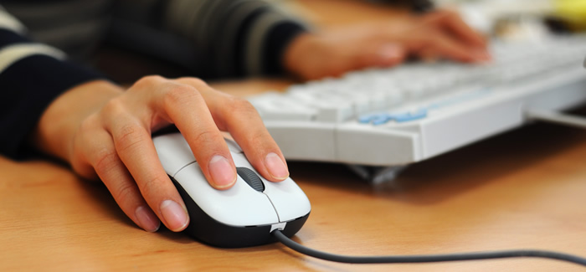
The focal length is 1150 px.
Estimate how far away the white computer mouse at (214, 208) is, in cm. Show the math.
Endpoints: (152, 139), (296, 233)
Physical size: about 8.2 cm
Size in pixels = sqrt((296 - 152)^2 + (233 - 139)^2) = 172 px
Distance from the camera = focal length * physical size / size in pixels = 1150 * 8.2 / 172 = 54.8 cm
